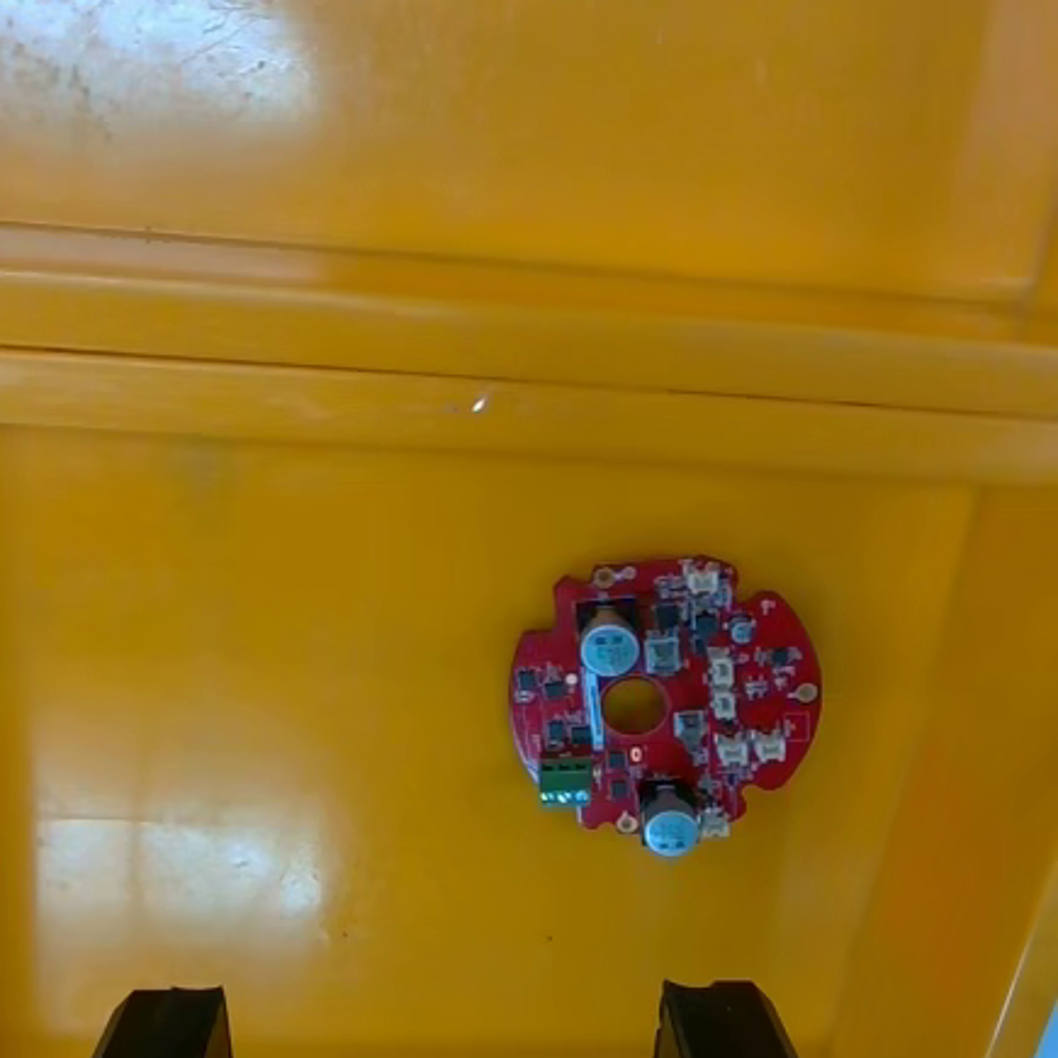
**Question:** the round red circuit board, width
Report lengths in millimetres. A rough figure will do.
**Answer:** 89 mm

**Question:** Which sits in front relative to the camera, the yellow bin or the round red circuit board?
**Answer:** the yellow bin

